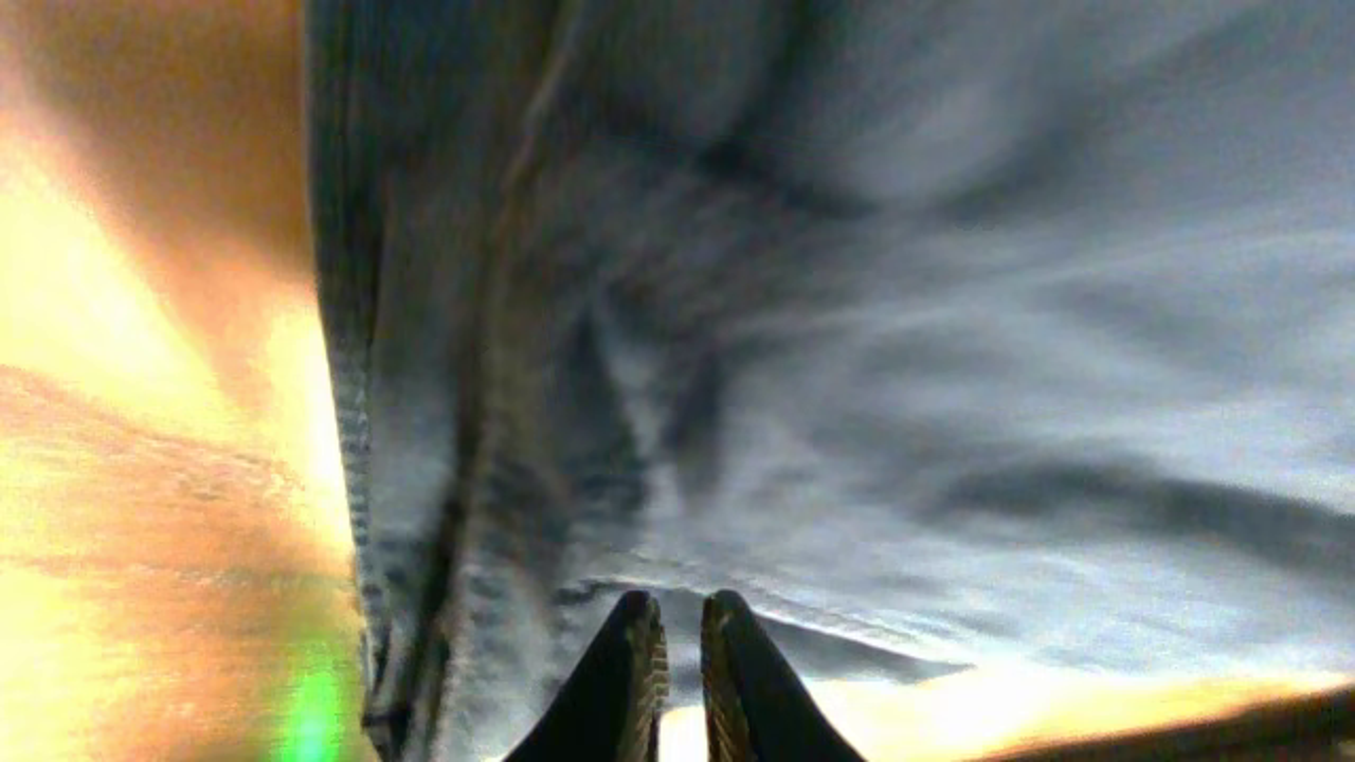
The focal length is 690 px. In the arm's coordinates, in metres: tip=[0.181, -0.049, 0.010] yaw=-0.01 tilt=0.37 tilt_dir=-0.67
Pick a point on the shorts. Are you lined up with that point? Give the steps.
Shorts: at (847, 318)
Going straight down, the gripper lands at: (633, 498)
Error right in the picture ≈ 0.034 m
Error up in the picture ≈ 0.030 m
Picture right, in the arm's axes = (cos(yaw), sin(yaw)) = (cos(-0.01), sin(-0.01)) = (1.000, -0.010)
Picture up, in the arm's axes = (-sin(yaw), cos(yaw)) = (0.010, 1.000)
Move = error right · picture right + error up · picture up = 0.034 · (1.000, -0.010) + 0.030 · (0.010, 1.000) = (0.034, 0.030) m
Goal = tip + move = (0.181, -0.049) + (0.034, 0.030) = (0.215, -0.019) m
Length of the move = √(0.034² + 0.030²) = 0.045 m
Lined up (within 0.02 m)? 0.045 ≥ 0.02, so no
